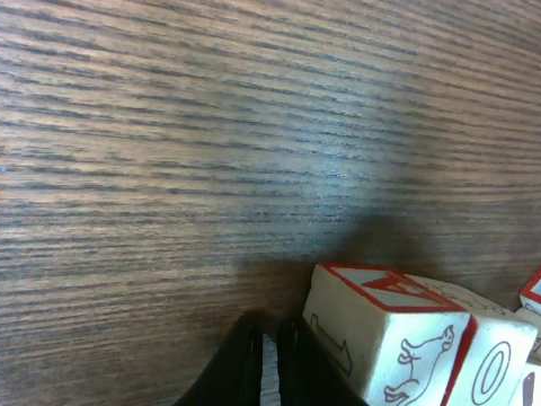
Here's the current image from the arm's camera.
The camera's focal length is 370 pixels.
**Question:** What depth would a depth sensor at the camera report for the point at (454, 318)? Reply in plain English.
**Answer:** The point at (454, 318) sits about 8.4 centimeters away.

**Question:** What depth would a depth sensor at the camera report for the point at (175, 385)? Reply in plain English.
**Answer:** The point at (175, 385) sits about 9.3 centimeters away.

**Question:** What depth would a depth sensor at the camera report for the point at (245, 167)? Reply in plain English.
**Answer:** The point at (245, 167) sits about 8.7 centimeters away.

**Question:** What depth would a depth sensor at the camera report for the point at (493, 125)? Reply in plain English.
**Answer:** The point at (493, 125) sits about 12.1 centimeters away.

**Question:** What depth would a depth sensor at the camera report for the point at (264, 158)? Reply in plain English.
**Answer:** The point at (264, 158) sits about 8.9 centimeters away.

**Question:** What depth would a depth sensor at the camera report for the point at (334, 373)? Reply in plain English.
**Answer:** The point at (334, 373) sits about 6.3 centimeters away.

**Question:** Looking at this photo, what's the depth of the point at (482, 164)? Reply in plain English.
**Answer:** Estimated at 12.3 centimeters.

**Question:** How far does the point at (175, 385) sit from the point at (454, 318)? Reply in plain English.
**Answer:** About 7.0 centimeters, straight-line.

